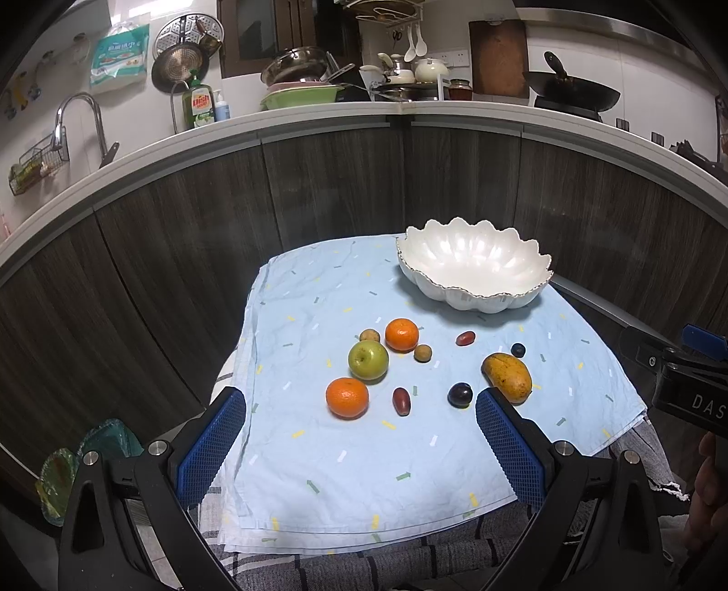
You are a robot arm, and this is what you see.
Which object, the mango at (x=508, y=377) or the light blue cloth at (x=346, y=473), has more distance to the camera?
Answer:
The mango.
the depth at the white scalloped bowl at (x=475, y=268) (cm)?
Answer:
Approx. 52.7 cm.
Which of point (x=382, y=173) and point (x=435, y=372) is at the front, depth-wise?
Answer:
Point (x=435, y=372).
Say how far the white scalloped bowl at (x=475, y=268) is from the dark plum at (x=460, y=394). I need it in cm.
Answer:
Approx. 31.7 cm.
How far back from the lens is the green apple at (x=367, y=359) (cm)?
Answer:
Approx. 31.3 cm.
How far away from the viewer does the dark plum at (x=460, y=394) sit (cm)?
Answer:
Approx. 28.3 cm.
